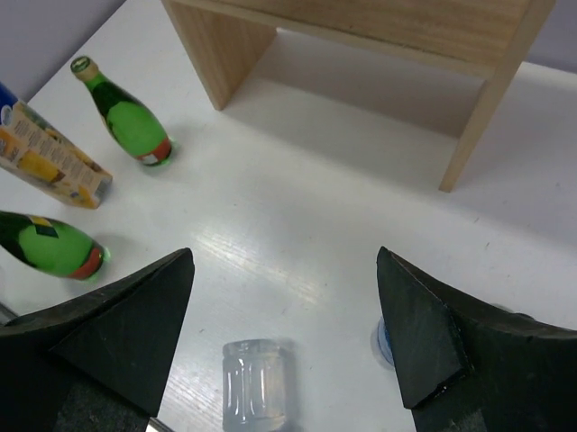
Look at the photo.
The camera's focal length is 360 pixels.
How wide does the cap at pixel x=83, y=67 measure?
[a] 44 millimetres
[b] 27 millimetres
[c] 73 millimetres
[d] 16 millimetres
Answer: [b]
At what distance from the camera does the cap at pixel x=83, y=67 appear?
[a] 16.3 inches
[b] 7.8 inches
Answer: [a]
